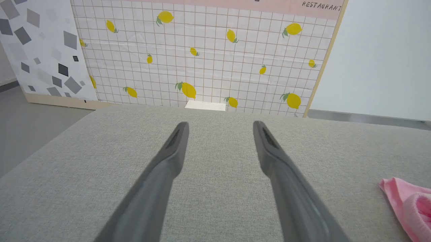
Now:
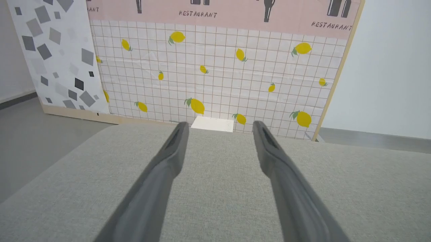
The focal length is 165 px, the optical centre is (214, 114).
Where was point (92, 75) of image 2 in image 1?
[76, 60]
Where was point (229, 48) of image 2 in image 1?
[220, 29]
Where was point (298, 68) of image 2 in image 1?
[289, 49]
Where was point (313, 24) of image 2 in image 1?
[303, 4]
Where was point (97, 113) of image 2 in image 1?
[84, 100]
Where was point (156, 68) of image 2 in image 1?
[144, 51]
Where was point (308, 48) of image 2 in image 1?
[298, 29]
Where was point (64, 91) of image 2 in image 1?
[48, 78]
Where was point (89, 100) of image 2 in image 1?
[75, 87]
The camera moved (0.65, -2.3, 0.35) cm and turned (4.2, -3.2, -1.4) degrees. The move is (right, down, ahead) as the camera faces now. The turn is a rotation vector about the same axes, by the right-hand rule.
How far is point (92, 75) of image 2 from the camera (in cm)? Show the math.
Match in image 1: (76, 60)
Lens distortion: small
Without the rotation = (76, 60) rotated by (-4.2, 3.2, 1.4) degrees = (95, 72)
Disparity in x = 95 - 92 = 3 px, too small to triangulate
Estimated depth ~ 92.2 cm
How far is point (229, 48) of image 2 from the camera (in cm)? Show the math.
Match in image 1: (220, 29)
Lens distortion: small
Without the rotation = (220, 29) rotated by (-4.2, 3.2, 1.4) degrees = (231, 44)
Disparity in y = 44 - 48 = -4 px, too small to triangulate
Estimated depth ~ 77.3 cm
